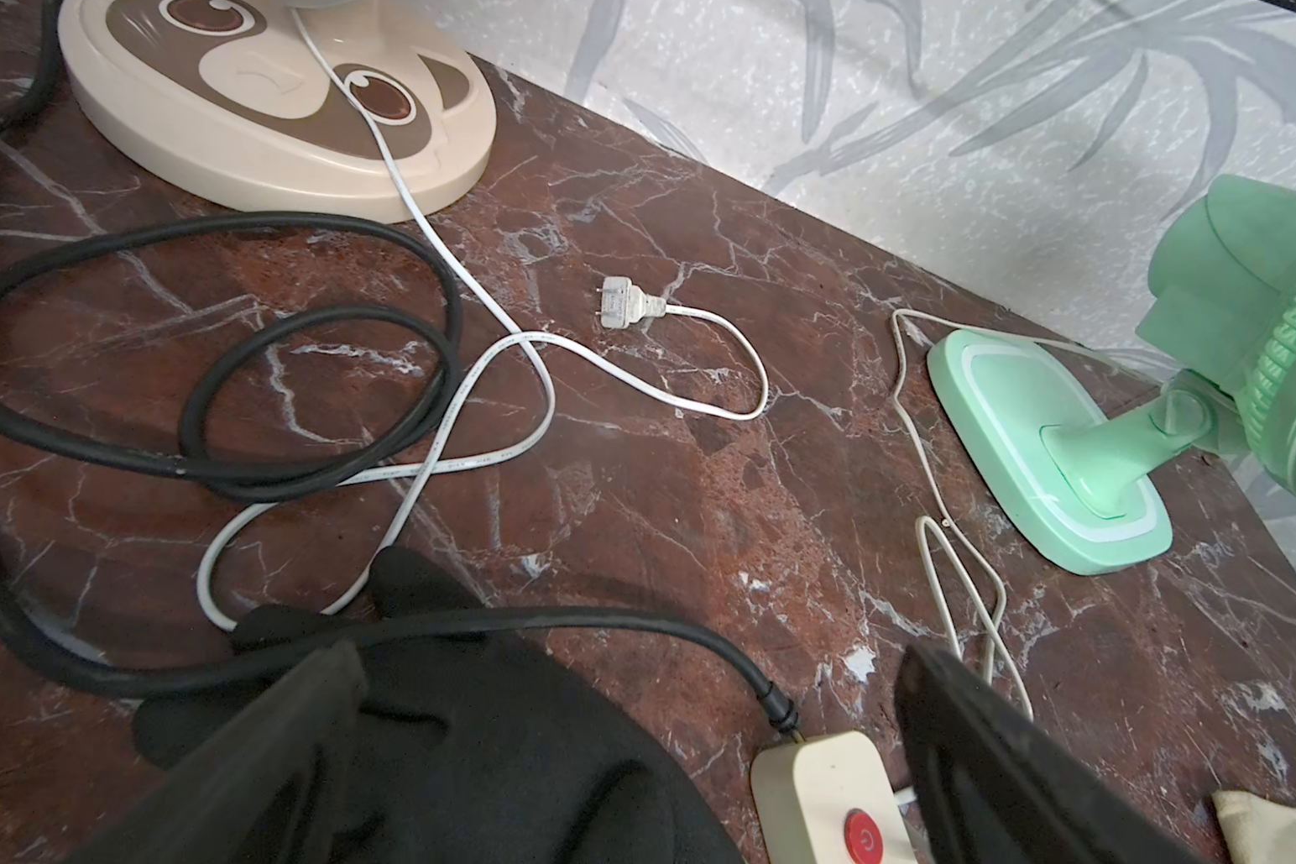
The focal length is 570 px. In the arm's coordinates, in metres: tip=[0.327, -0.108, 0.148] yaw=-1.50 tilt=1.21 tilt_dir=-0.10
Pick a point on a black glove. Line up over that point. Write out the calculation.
Black glove: at (499, 765)
Going straight down, the gripper lands at: (469, 773)
Gap right in the image ≈ 0.009 m
Gap up in the image ≈ 0.003 m
Image right, in the arm's axes = (cos(yaw), sin(yaw)) = (cos(-1.50), sin(-1.50)) = (0.071, -0.997)
Image up, in the arm's axes = (-sin(yaw), cos(yaw)) = (0.997, 0.071)
Move = gap right · image right + gap up · image up = 0.009 · (0.071, -0.997) + 0.003 · (0.997, 0.071) = (0.004, -0.009) m
Target = tip + move = (0.327, -0.108) + (0.004, -0.009) = (0.331, -0.117) m
Length of the move = √(0.004² + (-0.009)²) = 0.010 m
Already lined up (within 0.02 m)? 0.010 < 0.02, so yes
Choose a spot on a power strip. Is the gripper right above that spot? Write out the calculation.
Power strip: at (823, 796)
Going straight down, the gripper lands at: (469, 773)
Gap right in the image ≈ 0.129 m
Gap up in the image ≈ -0.002 m
Image right, in the arm's axes = (cos(yaw), sin(yaw)) = (cos(-1.50), sin(-1.50)) = (0.071, -0.997)
Image up, in the arm's axes = (-sin(yaw), cos(yaw)) = (0.997, 0.071)
Move = gap right · image right + gap up · image up = 0.129 · (0.071, -0.997) + (-0.002) · (0.997, 0.071) = (0.007, -0.129) m
Target = tip + move = (0.327, -0.108) + (0.007, -0.129) = (0.334, -0.237) m
Length of the move = √(0.007² + (-0.129)²) = 0.129 m
Lined up (within 0.02 m)? 0.129 ≥ 0.02, so no
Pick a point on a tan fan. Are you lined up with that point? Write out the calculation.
Tan fan: at (230, 61)
Going straight down, the gripper lands at: (469, 773)
Gap right in the image ≈ -0.178 m
Gap up in the image ≈ 0.276 m
Image right, in the arm's axes = (cos(yaw), sin(yaw)) = (cos(-1.50), sin(-1.50)) = (0.071, -0.997)
Image up, in the arm's axes = (-sin(yaw), cos(yaw)) = (0.997, 0.071)
Move = gap right · image right + gap up · image up = -0.178 · (0.071, -0.997) + 0.276 · (0.997, 0.071) = (0.263, 0.197) m
Target = tip + move = (0.327, -0.108) + (0.263, 0.197) = (0.590, 0.089) m
Length of the move = √(0.263² + 0.197²) = 0.329 m
Lined up (within 0.02 m)? 0.329 ≥ 0.02, so no
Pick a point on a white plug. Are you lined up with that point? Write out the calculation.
White plug: at (627, 303)
Going straight down, the gripper lands at: (469, 773)
Gap right in the image ≈ 0.051 m
Gap up in the image ≈ 0.214 m
Image right, in the arm's axes = (cos(yaw), sin(yaw)) = (cos(-1.50), sin(-1.50)) = (0.071, -0.997)
Image up, in the arm's axes = (-sin(yaw), cos(yaw)) = (0.997, 0.071)
Move = gap right · image right + gap up · image up = 0.051 · (0.071, -0.997) + 0.214 · (0.997, 0.071) = (0.217, -0.036) m
Target = tip + move = (0.327, -0.108) + (0.217, -0.036) = (0.544, -0.144) m
Length of the move = √(0.217² + (-0.036)²) = 0.220 m
Lined up (within 0.02 m)? 0.220 ≥ 0.02, so no
